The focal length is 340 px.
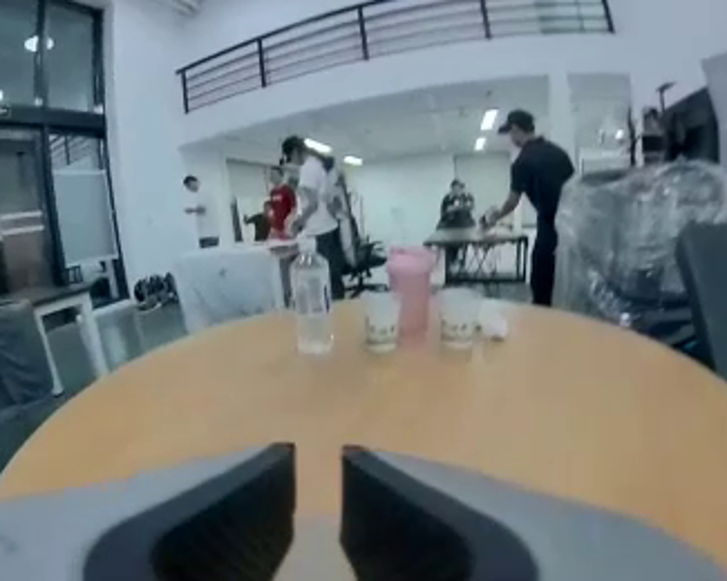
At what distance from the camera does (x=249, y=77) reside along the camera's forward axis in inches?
158.90

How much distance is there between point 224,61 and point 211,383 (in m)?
5.271

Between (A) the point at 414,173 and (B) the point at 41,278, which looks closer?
(B) the point at 41,278

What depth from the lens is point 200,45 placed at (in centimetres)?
408.4

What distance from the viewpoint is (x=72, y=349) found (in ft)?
8.522

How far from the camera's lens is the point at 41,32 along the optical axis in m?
2.337

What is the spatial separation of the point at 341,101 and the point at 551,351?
4185mm

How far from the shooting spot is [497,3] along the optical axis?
3.279m

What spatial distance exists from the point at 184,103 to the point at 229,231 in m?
2.217

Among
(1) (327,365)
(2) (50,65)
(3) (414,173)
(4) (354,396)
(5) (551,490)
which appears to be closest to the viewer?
(5) (551,490)

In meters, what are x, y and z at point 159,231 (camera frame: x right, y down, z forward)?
(-2.843, -0.824, 4.172)

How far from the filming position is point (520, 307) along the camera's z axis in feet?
2.521

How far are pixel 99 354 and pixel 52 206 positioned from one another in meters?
2.900

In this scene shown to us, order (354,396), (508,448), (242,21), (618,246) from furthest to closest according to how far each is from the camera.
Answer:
(242,21) > (618,246) > (354,396) > (508,448)

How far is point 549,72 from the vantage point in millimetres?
3256

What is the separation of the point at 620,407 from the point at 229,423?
19.69 inches

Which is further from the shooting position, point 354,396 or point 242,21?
point 242,21

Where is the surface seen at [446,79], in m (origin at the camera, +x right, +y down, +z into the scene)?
(1.029, -2.459, 3.559)

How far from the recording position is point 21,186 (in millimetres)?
2483

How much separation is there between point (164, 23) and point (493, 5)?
184.28 inches

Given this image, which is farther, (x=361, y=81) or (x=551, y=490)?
(x=361, y=81)

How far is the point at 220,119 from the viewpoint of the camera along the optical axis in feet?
13.932

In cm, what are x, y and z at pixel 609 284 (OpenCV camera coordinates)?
(83.1, -1.1, 103.5)
